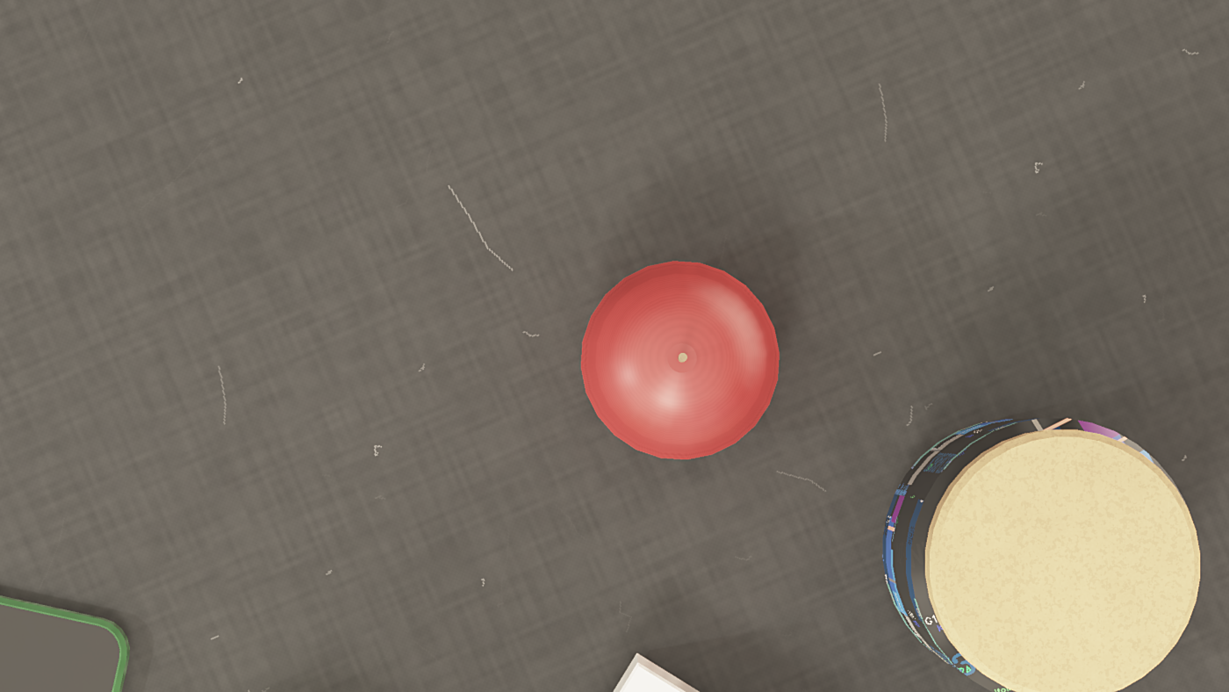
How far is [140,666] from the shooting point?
88.0cm

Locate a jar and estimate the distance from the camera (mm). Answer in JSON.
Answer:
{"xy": [1042, 556], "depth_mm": 772}

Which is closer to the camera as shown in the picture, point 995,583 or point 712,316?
point 995,583

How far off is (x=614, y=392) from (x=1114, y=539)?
156 mm

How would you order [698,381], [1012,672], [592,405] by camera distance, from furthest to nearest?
1. [592,405]
2. [698,381]
3. [1012,672]

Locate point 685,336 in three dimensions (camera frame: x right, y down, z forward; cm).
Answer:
(2.1, -0.3, 82.8)

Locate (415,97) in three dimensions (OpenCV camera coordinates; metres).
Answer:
(-0.063, -0.078, 0.886)

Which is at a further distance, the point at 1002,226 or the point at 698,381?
the point at 1002,226

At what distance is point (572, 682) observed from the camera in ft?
2.887

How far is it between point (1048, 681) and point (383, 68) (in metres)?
0.287

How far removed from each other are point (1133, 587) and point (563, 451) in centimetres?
19.6

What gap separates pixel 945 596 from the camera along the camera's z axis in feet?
2.531

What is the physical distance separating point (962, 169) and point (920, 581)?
0.156m

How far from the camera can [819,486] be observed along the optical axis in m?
0.882

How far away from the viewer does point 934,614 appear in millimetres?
788

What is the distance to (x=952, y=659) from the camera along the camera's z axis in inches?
31.11

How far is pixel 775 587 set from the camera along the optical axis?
2.890ft

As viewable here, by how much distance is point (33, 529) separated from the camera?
88.2cm
